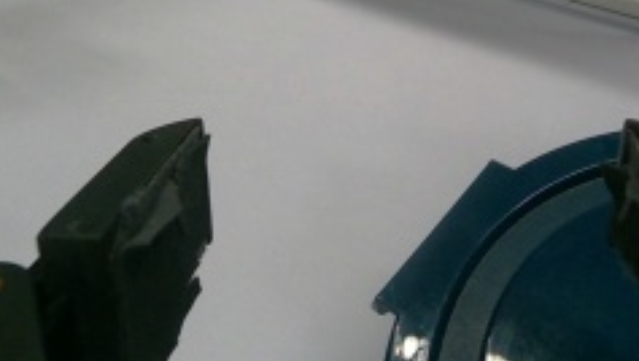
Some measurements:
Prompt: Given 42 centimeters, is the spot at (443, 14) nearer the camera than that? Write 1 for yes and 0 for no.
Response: 1

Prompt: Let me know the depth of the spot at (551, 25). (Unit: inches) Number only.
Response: 11.0

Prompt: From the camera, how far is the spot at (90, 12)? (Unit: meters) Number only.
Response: 0.370

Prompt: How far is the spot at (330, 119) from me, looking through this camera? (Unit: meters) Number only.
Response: 0.275

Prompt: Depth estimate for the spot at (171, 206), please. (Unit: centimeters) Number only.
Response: 8.2

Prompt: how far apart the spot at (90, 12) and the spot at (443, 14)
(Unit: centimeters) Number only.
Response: 22.2

